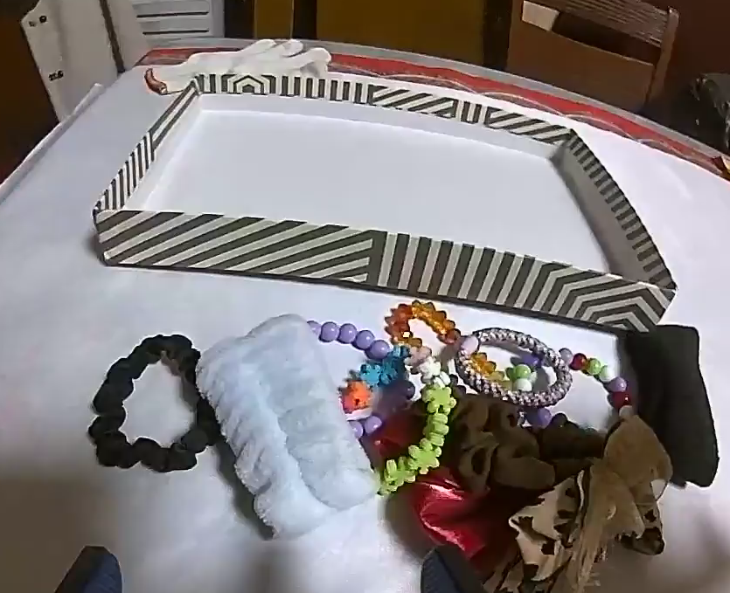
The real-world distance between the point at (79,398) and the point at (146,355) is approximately 0.038 m.
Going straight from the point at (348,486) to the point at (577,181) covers 0.359 m.
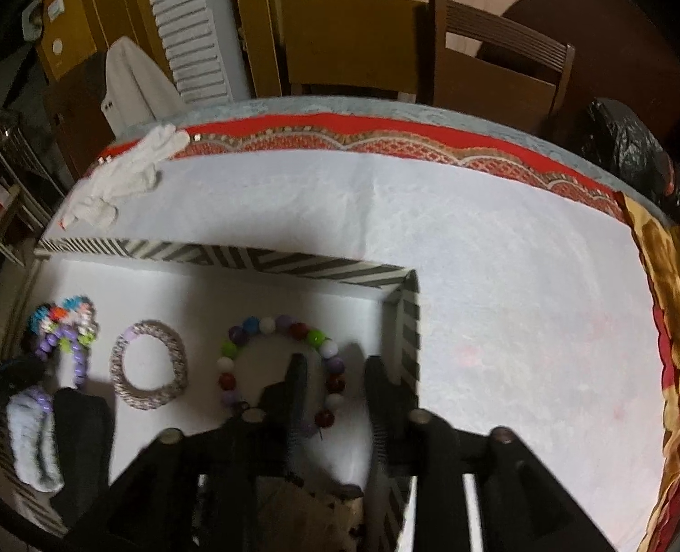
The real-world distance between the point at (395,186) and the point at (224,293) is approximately 0.147 m.
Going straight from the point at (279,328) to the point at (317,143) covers 0.178 m.
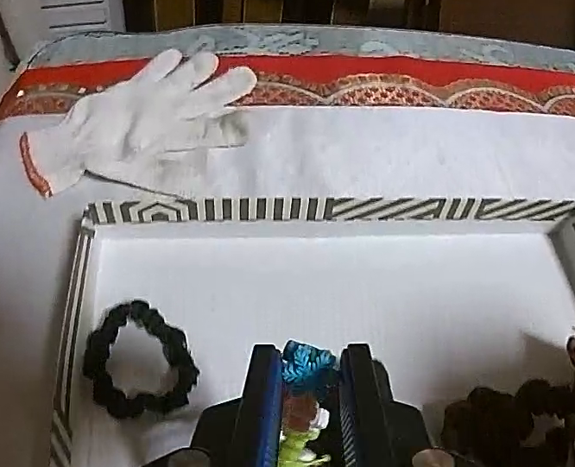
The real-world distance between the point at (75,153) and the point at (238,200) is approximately 0.142 m.
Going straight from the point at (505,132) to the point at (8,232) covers 0.406 m.
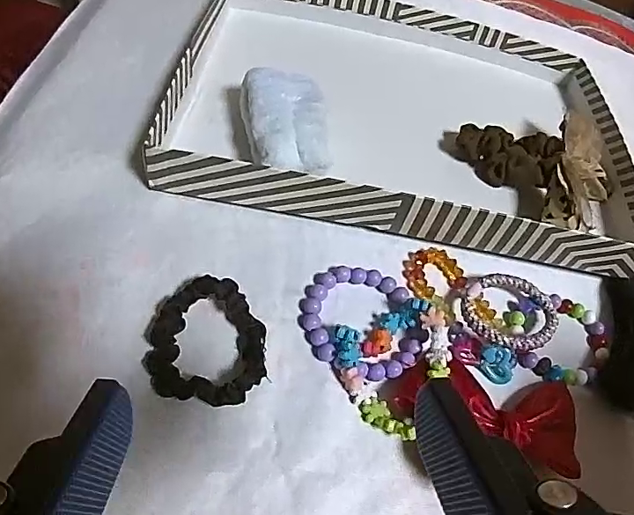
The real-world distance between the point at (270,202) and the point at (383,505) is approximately 0.178 m.
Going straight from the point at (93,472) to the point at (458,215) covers 0.253 m.
